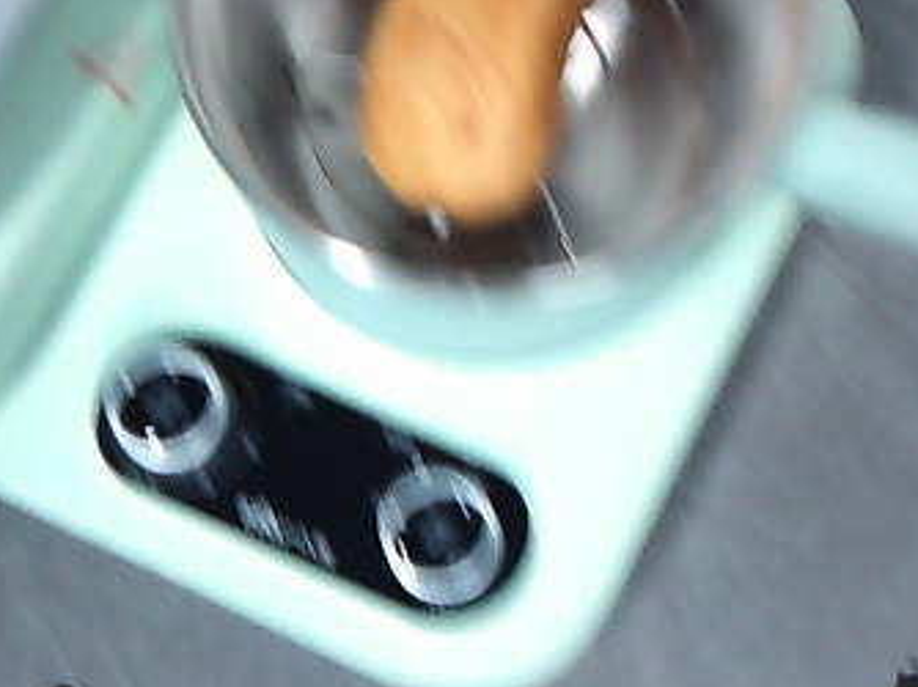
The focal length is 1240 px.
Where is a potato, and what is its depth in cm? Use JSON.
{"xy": [468, 28], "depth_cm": 28.7}
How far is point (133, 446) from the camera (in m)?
0.342
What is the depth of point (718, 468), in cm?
41.3
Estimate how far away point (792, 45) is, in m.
0.281
